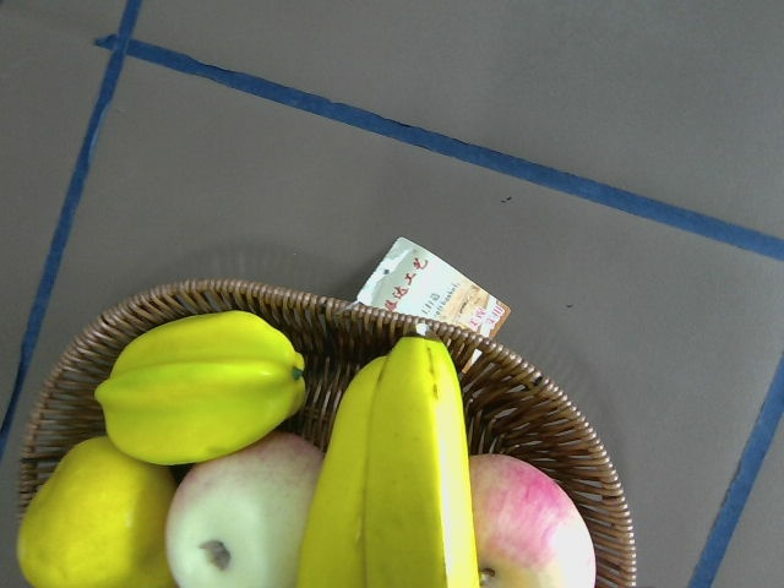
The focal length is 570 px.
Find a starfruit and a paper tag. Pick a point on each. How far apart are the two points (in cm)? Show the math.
Starfruit: at (202, 385), depth ≈ 25.1 cm
Paper tag: at (412, 282), depth ≈ 29.8 cm
Difference across the image ≈ 10.5 cm
Depth difference = 29.8 − 25.1 = 4.7 cm
Straight-line distance = √(difference across the image² + depth difference²) = √(10.5² + 4.7²) = 11.5 cm
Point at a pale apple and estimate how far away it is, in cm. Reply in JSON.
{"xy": [235, 526], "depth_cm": 24.3}
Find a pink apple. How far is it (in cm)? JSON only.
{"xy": [534, 542], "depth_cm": 22.3}
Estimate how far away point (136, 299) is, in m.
0.284
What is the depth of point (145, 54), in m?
0.330
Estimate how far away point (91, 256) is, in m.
0.339
